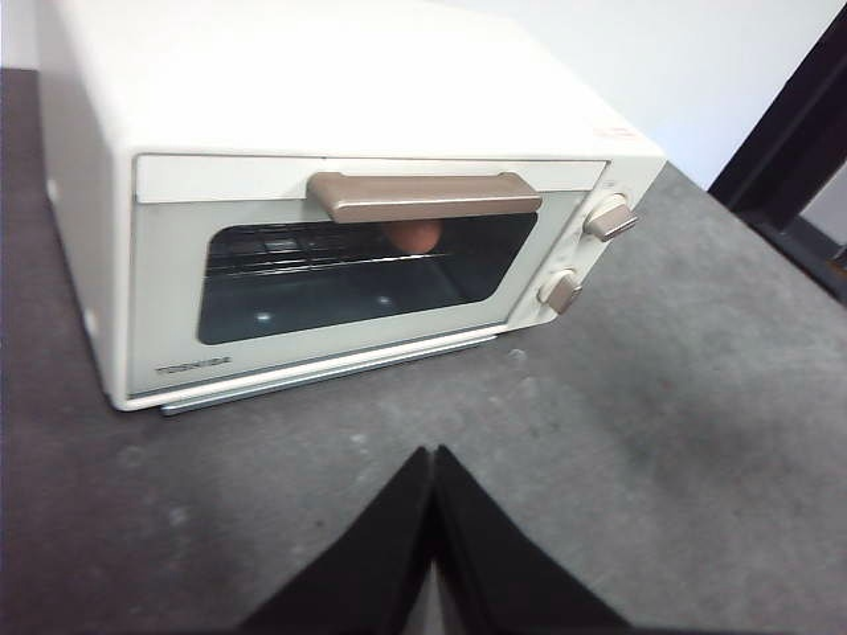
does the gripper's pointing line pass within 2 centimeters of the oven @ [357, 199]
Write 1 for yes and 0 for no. 0
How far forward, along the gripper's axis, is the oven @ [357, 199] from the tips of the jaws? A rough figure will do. Along the gripper's pointing direction, the oven @ [357, 199] lies ahead of the fingertips by 17 centimeters.
